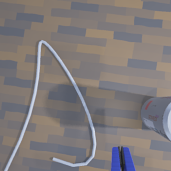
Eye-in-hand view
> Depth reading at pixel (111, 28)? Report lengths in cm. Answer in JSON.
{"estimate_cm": 31.0}
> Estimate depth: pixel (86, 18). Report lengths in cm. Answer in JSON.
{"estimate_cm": 32.0}
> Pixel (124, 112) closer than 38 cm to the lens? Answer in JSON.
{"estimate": true}
